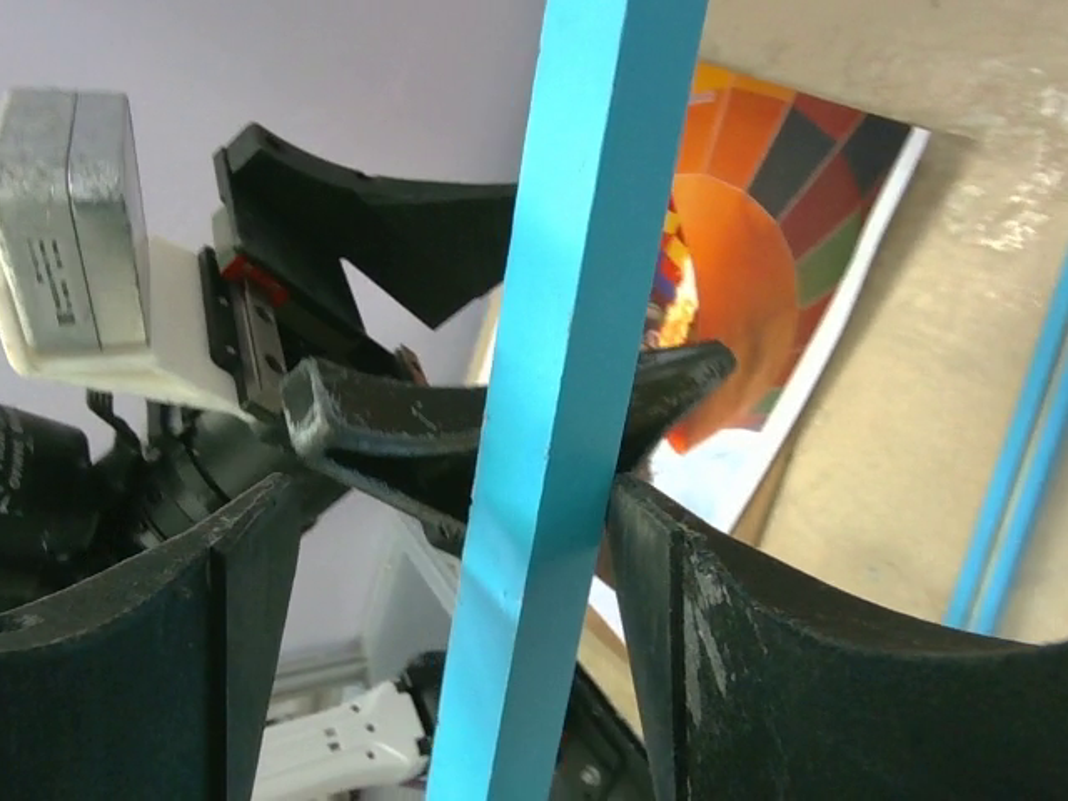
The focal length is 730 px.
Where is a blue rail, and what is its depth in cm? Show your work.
Position in the image: (576, 251)
Edges: (490, 387), (626, 410)
Size in pixels = sqrt((626 - 490)**2 + (410 - 387)**2) = 138 px
True size ~ 2.5 cm
Depth = focal length * true size / size in pixels = 730 * 2.5 / 138 = 13.2 cm
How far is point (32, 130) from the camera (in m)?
0.13
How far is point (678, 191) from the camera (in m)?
0.51
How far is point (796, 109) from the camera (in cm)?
43.3
